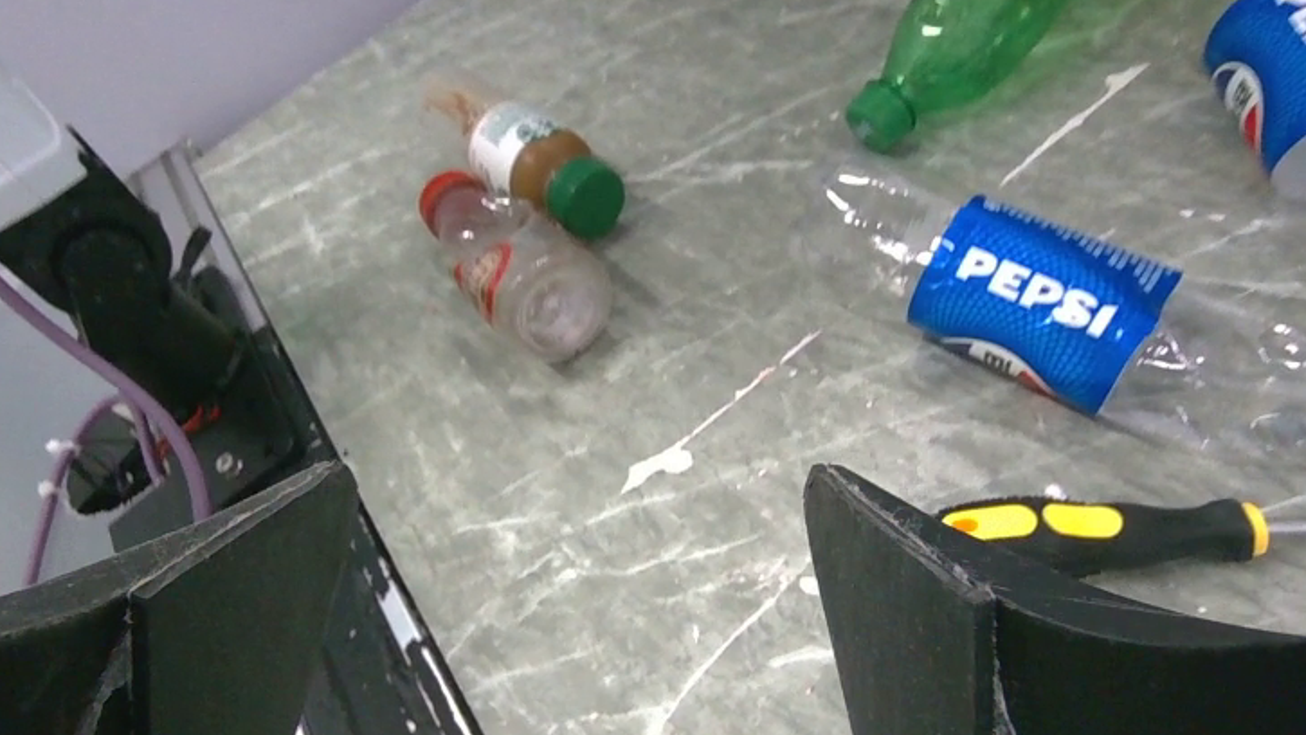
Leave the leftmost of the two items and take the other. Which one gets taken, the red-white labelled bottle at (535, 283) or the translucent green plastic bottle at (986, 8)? the translucent green plastic bottle
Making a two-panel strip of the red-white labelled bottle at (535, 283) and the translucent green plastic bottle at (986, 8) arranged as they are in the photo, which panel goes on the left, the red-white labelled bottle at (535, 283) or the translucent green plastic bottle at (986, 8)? the red-white labelled bottle
